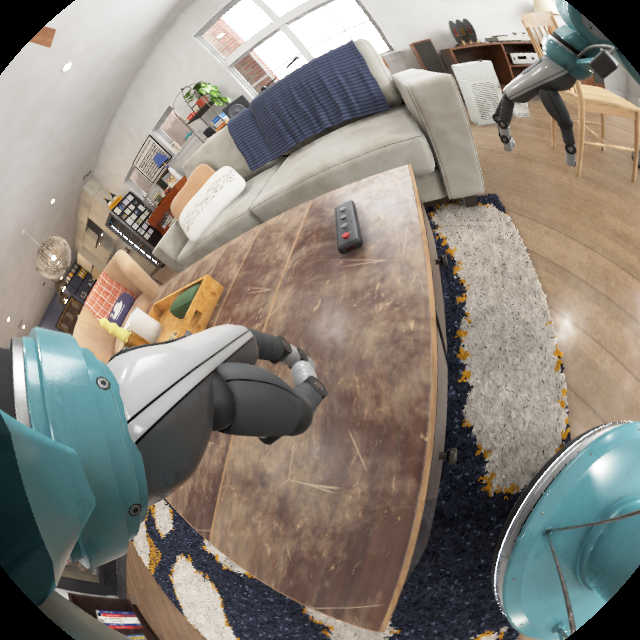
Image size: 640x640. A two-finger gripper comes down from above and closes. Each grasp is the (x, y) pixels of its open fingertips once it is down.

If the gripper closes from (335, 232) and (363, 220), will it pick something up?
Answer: Yes

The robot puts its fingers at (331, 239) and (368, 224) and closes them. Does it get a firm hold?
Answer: Yes

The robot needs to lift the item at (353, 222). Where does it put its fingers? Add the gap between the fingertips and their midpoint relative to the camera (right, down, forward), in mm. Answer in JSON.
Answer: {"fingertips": [[334, 232], [364, 218]], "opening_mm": 65, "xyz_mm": [56, -182, 442]}

